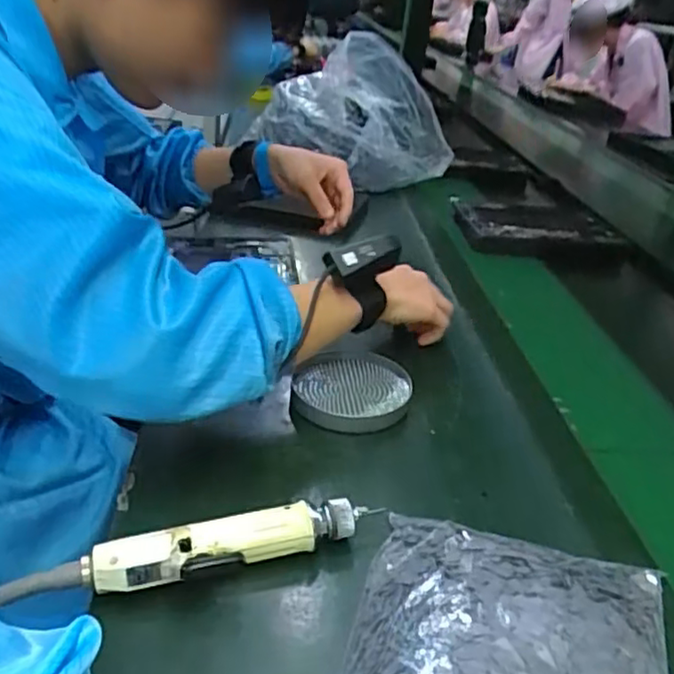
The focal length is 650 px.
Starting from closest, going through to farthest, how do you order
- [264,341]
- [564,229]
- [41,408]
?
[264,341]
[41,408]
[564,229]

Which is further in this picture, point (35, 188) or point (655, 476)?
point (655, 476)

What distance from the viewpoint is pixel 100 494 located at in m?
0.697

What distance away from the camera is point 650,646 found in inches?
15.20

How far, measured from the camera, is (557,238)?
1098 millimetres

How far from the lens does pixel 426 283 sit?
0.706 meters

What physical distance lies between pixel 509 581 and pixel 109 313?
0.316m

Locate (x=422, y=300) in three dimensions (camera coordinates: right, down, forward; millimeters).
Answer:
(92, -39, 694)

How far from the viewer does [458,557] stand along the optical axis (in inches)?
17.07

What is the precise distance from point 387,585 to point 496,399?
0.282m

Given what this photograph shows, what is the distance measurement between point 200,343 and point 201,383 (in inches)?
1.14

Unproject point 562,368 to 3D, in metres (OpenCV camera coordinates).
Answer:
(0.258, 0.036, 0.739)

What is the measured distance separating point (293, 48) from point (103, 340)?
2.151 meters

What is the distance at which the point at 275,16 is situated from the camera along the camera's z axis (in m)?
0.627

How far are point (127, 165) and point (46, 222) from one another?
472 mm

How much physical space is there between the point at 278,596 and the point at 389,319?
1.051ft

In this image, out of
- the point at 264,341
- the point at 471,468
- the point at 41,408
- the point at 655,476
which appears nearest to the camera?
the point at 264,341

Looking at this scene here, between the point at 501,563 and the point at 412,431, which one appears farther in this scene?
the point at 412,431

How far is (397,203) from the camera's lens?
49.92 inches

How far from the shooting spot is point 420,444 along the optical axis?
23.04 inches

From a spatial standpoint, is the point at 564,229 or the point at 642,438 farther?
the point at 564,229

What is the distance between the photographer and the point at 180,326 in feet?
1.480

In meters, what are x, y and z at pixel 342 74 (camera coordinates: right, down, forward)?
(0.011, -0.518, 1.273)
